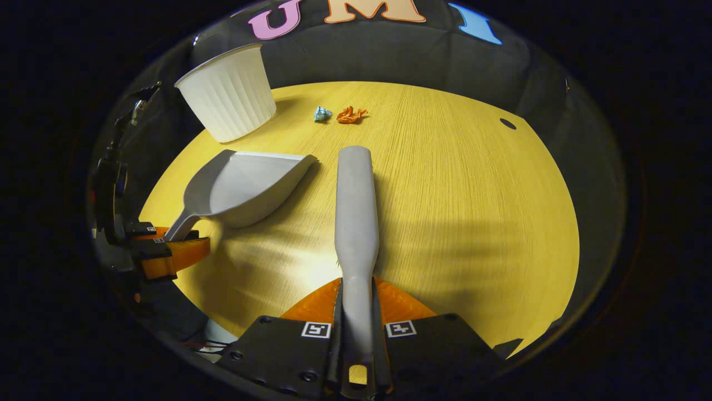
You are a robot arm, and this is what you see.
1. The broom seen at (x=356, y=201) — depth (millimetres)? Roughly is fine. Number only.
153
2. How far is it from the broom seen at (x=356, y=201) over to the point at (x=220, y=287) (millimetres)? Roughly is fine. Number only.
219
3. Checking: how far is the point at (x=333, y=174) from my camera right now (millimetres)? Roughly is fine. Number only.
242
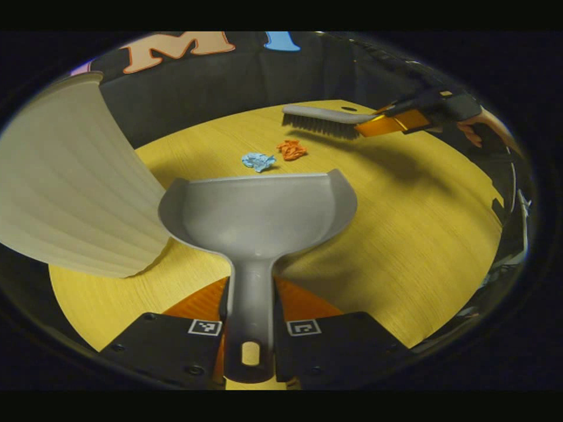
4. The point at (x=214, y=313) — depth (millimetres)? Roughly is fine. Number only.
79
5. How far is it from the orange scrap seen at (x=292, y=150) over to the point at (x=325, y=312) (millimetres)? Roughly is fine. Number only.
308
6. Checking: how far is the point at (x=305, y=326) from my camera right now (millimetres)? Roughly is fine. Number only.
69
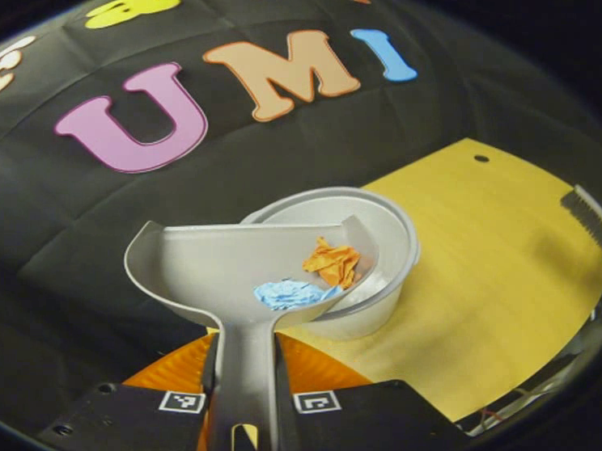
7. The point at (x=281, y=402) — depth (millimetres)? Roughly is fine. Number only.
69
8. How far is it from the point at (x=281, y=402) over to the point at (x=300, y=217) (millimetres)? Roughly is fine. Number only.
273
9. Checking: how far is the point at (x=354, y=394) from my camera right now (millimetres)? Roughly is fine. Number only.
70
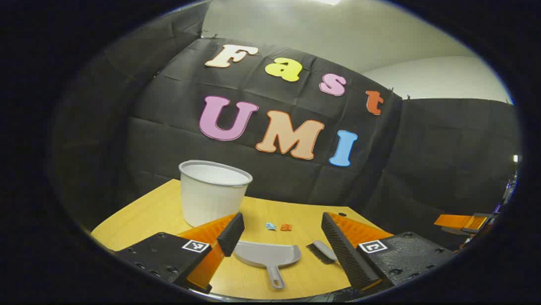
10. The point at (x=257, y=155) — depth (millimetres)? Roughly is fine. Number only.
843
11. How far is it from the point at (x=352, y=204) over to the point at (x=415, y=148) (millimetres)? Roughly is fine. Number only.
682
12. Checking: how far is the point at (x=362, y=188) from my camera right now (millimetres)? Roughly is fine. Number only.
967
